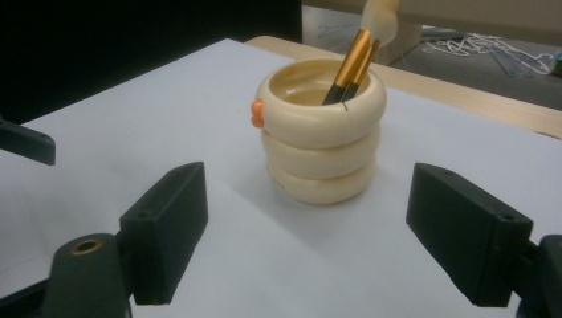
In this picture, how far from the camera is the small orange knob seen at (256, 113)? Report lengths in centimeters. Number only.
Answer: 21.9
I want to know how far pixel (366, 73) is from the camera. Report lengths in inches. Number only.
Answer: 9.0
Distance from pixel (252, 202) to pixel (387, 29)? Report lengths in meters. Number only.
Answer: 0.183
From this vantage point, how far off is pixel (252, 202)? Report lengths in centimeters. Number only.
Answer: 27.0
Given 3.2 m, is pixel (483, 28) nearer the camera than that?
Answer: Yes.
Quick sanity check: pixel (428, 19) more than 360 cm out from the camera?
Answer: No.
